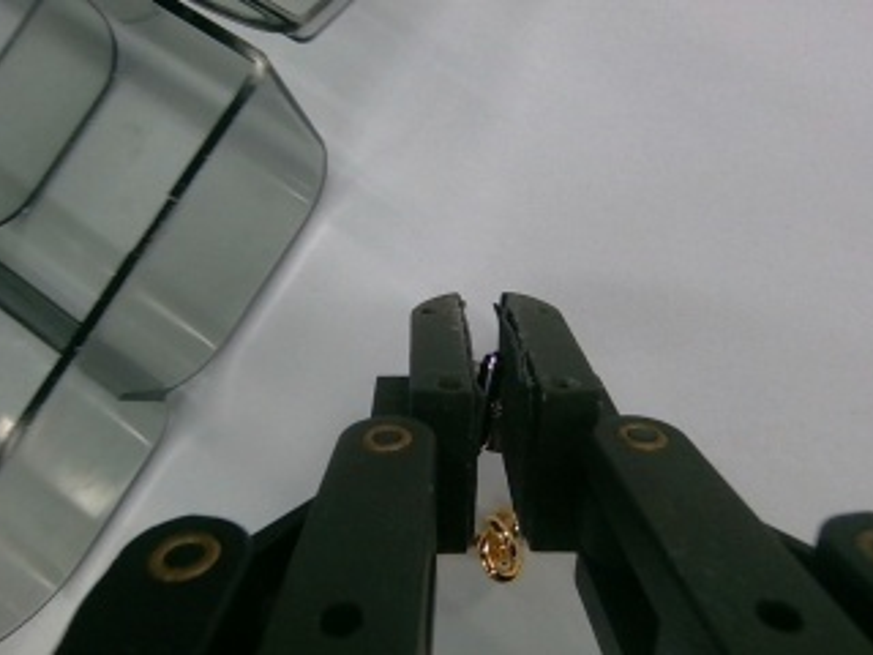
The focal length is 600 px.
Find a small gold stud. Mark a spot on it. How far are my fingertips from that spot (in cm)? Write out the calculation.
Where the fingertips would meet: pixel (493, 361), depth ~ 11.2 cm
Small gold stud: pixel (497, 541), depth ~ 11.1 cm
Ahead = object depth - fingertip depth = 11.1 - 11.2 = -0.1 cm
Right of the fingertips ~ 0.1 cm
Down from the fingertips ~ 3.4 cm
Total distance = sqrt(ahead**2 + right**2 + down**2) = sqrt((-0.1)**2 + 0.1**2 + 3.4**2) = 3.4 cm
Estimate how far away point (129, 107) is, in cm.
13.8
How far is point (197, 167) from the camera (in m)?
0.088
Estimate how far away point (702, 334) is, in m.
0.121
